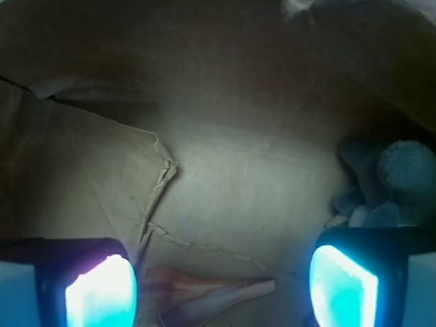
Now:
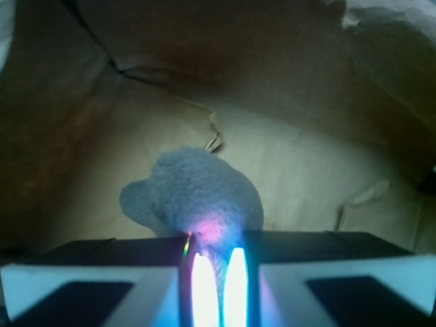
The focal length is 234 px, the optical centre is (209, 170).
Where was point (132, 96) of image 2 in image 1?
[68, 124]
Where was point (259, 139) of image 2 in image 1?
[224, 157]
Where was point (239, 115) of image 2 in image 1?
[196, 129]
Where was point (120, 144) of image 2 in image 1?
[61, 185]
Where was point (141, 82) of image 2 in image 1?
[76, 106]
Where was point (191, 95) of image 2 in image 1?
[136, 113]
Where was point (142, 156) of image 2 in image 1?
[88, 197]
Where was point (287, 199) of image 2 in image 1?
[265, 227]
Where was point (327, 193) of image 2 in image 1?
[313, 212]
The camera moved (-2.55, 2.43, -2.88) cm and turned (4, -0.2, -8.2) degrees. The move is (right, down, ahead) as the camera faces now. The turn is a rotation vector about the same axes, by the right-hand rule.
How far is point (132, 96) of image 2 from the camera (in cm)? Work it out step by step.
In image 1: (68, 124)
Lens distortion: too large to triangulate
Depth ≈ 17.1 cm
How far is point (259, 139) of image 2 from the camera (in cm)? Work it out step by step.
In image 1: (224, 157)
Lens distortion: small
Corrected for the turn = (224, 157) rotated by (-4, 0.2, 8.2) degrees = (225, 176)
Shift in y = 176 − 139 = 37 px
Pixels from centre = 176 − 170 = 6 px
Depth = (focal length × move down − pixels from centre × move ahead) / shift = (234 × 2.43 − 6 × (-2.88)) / 37 = (568.62 − (-17.28)) / 37 = 585.9 / 37 = 15.8 cm
